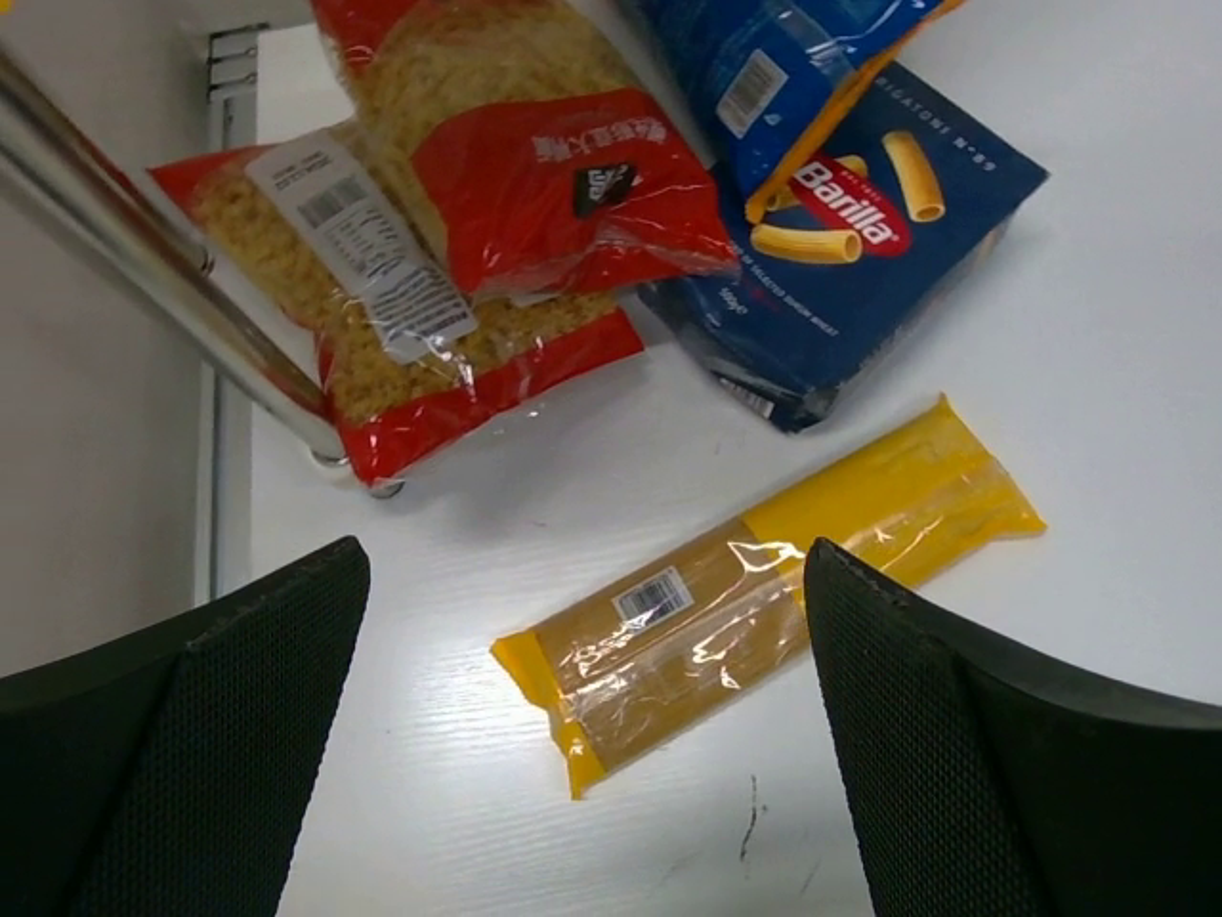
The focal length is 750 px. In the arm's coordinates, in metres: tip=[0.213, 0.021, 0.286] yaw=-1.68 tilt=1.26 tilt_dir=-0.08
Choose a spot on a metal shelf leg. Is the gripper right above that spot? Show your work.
Metal shelf leg: at (153, 287)
Where the gripper would land: (637, 680)
Offset right in the image ≈ -0.155 m
Offset up in the image ≈ 0.107 m
Image right, in the arm's axes = (cos(yaw), sin(yaw)) = (cos(-1.68), sin(-1.68)) = (-0.109, -0.994)
Image up, in the arm's axes = (-sin(yaw), cos(yaw)) = (0.994, -0.109)
Move = offset right × image right + offset up × image up = -0.155 × (-0.109, -0.994) + 0.107 × (0.994, -0.109) = (0.123, 0.142) m
Target = tip + move = (0.213, 0.021) + (0.123, 0.142) = (0.336, 0.163) m
Length of the move = √(0.123² + 0.142²) = 0.188 m
Lined up (within 0.02 m)? 0.188 ≥ 0.02, so no
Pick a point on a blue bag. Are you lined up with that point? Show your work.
Blue bag: at (802, 58)
Where the gripper would land: (637, 680)
Offset right in the image ≈ 0.088 m
Offset up in the image ≈ 0.282 m
Image right, in the arm's axes = (cos(yaw), sin(yaw)) = (cos(-1.68), sin(-1.68)) = (-0.109, -0.994)
Image up, in the arm's axes = (-sin(yaw), cos(yaw)) = (0.994, -0.109)
Move = offset right × image right + offset up × image up = 0.088 × (-0.109, -0.994) + 0.282 × (0.994, -0.109) = (0.271, -0.118) m
Target = tip + move = (0.213, 0.021) + (0.271, -0.118) = (0.484, -0.097) m
Length of the move = √(0.271² + (-0.118)²) = 0.296 m
Lined up (within 0.02 m)? 0.296 ≥ 0.02, so no
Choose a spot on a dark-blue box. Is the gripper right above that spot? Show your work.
Dark-blue box: at (860, 249)
Where the gripper would land: (637, 680)
Offset right in the image ≈ 0.126 m
Offset up in the image ≈ 0.224 m
Image right, in the arm's axes = (cos(yaw), sin(yaw)) = (cos(-1.68), sin(-1.68)) = (-0.109, -0.994)
Image up, in the arm's axes = (-sin(yaw), cos(yaw)) = (0.994, -0.109)
Move = offset right × image right + offset up × image up = 0.126 × (-0.109, -0.994) + 0.224 × (0.994, -0.109) = (0.209, -0.150) m
Target = tip + move = (0.213, 0.021) + (0.209, -0.150) = (0.422, -0.129) m
Length of the move = √(0.209² + (-0.150)²) = 0.257 m
Lined up (within 0.02 m)? 0.257 ≥ 0.02, so no
